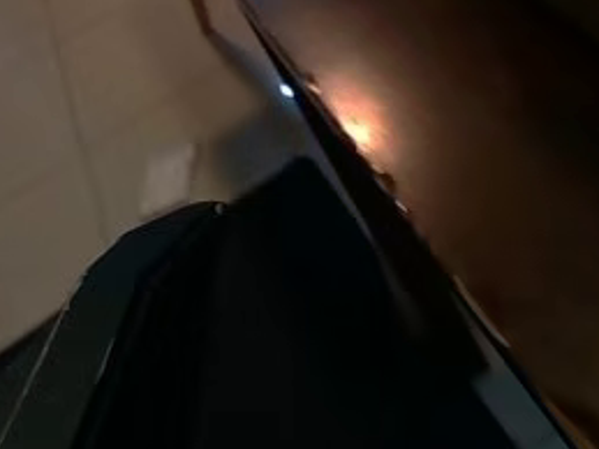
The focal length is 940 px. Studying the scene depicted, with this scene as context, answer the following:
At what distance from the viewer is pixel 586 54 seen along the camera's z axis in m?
0.349

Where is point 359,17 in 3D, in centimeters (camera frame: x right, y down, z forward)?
(2.8, -9.8, 43.8)

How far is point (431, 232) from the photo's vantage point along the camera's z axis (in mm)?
316

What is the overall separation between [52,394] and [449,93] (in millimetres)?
312

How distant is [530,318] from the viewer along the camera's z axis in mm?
273

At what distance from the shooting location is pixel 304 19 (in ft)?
1.489

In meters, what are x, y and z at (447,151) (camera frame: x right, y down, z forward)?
(0.055, -0.027, 0.345)

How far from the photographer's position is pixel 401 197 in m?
0.335

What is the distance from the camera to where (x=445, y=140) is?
13.80 inches

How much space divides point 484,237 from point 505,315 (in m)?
0.036

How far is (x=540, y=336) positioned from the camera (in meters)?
0.267

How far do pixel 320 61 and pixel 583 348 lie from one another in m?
0.209

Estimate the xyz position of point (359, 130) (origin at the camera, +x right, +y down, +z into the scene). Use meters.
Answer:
(0.024, -0.038, 0.373)

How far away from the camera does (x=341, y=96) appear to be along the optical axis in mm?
396

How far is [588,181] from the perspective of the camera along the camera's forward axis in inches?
11.94
